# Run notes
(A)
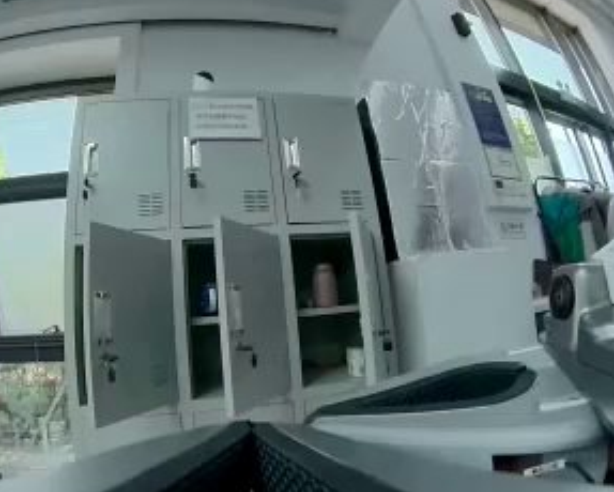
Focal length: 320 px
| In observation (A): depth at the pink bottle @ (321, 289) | 100.8cm |
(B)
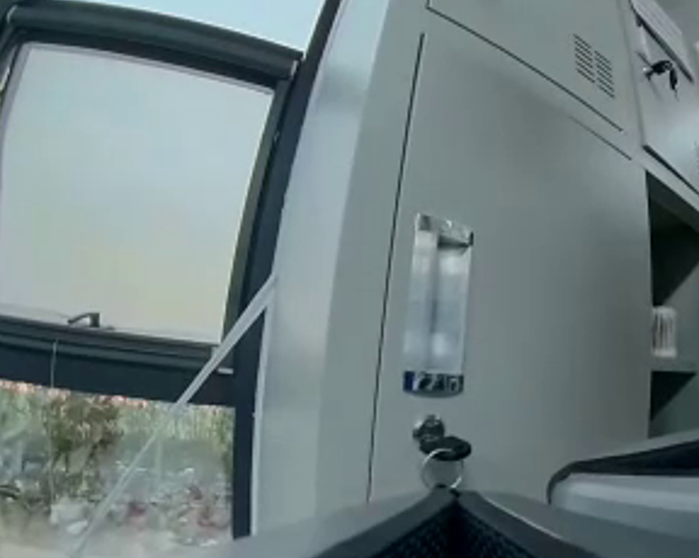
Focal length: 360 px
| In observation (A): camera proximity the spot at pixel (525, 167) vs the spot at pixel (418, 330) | The spot at pixel (418, 330) |
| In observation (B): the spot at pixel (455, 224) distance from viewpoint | 23.0cm |
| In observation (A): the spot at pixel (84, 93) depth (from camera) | 159.2cm |
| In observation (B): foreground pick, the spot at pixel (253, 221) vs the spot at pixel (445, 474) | The spot at pixel (445, 474) |
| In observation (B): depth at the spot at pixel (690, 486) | 6.1cm |
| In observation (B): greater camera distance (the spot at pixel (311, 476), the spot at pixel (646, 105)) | The spot at pixel (646, 105) |
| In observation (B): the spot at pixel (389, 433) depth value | 19.4cm |
